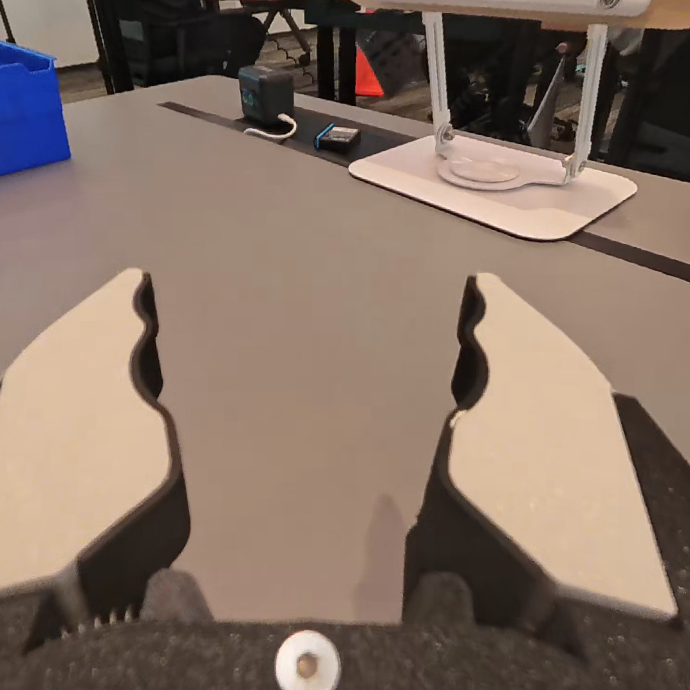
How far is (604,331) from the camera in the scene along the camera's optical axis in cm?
31.0

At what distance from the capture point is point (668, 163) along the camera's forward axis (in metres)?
1.083

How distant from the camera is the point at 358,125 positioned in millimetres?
635

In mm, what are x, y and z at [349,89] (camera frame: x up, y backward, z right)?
(1311, -2548, 14)

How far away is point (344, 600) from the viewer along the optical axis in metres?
0.191

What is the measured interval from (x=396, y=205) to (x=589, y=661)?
1.382 ft

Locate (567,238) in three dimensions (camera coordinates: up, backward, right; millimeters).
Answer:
(83, -398, 166)

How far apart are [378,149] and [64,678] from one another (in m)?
0.575

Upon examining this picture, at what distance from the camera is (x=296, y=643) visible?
53mm

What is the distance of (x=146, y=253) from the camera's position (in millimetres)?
380

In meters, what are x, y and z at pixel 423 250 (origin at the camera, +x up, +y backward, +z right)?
(0.072, -0.385, 0.056)

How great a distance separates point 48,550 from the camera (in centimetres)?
6.2

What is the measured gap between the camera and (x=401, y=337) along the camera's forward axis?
30.6 centimetres

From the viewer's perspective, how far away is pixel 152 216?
43.1cm
